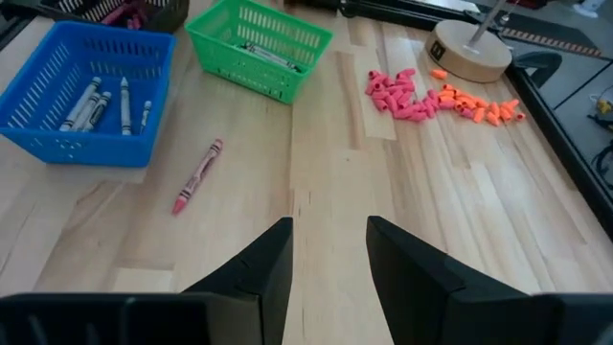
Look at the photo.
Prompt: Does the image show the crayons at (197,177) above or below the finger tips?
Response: Above.

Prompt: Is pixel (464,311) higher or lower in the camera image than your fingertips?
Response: Lower.

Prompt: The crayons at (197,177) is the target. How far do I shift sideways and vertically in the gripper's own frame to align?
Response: 112 mm to the left / 51 mm down.

